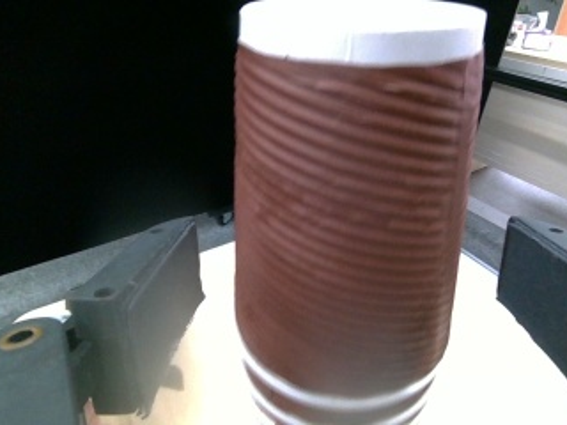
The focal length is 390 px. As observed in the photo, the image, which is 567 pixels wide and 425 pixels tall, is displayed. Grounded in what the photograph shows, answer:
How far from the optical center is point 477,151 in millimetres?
1721

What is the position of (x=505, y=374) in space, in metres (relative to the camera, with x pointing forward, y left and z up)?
(0.415, -0.252, -0.184)

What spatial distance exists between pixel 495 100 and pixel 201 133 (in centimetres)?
130.5

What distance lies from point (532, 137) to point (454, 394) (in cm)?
144.8

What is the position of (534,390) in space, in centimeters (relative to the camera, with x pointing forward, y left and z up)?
(39.7, -27.4, -19.5)

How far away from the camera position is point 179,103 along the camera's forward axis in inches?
35.15

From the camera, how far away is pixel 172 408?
41.2 cm

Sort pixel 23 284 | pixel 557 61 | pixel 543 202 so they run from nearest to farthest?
1. pixel 557 61
2. pixel 23 284
3. pixel 543 202

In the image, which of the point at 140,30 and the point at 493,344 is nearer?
the point at 493,344

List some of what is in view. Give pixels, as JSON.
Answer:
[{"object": "top cup", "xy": [351, 204]}]

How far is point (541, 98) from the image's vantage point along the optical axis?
4.602ft

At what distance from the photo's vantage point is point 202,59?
85.7 centimetres

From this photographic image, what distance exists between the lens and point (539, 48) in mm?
1464

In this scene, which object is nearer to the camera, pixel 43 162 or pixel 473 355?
pixel 473 355

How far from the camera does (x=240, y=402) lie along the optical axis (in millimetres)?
412

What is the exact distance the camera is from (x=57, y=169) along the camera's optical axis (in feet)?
2.94

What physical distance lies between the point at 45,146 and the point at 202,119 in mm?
336

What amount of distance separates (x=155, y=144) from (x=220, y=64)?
0.24 m
